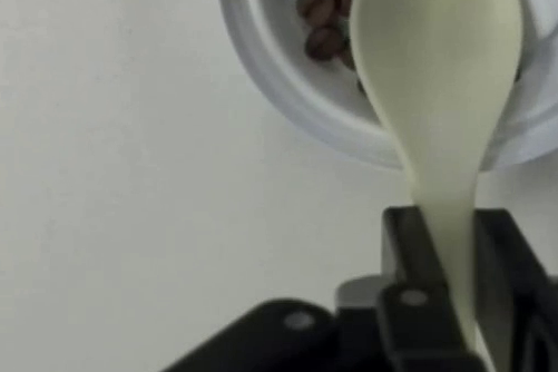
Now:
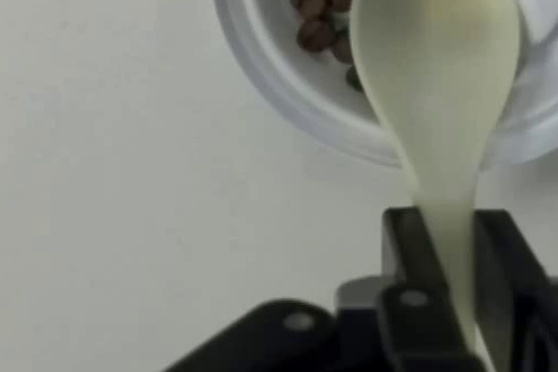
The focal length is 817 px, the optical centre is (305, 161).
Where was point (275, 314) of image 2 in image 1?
on the gripper
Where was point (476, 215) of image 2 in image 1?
on the gripper
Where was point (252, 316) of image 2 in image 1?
on the gripper
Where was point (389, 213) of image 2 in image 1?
on the gripper
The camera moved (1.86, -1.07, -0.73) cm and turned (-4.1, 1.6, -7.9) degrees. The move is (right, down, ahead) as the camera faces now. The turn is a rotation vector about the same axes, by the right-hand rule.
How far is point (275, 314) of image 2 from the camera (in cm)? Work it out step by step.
Match in image 1: it moves with the camera, so can't triangulate
Estimated depth: about 12.0 cm
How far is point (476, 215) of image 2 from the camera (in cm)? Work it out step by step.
Match in image 1: it moves with the camera, so can't triangulate
Estimated depth: about 16.3 cm
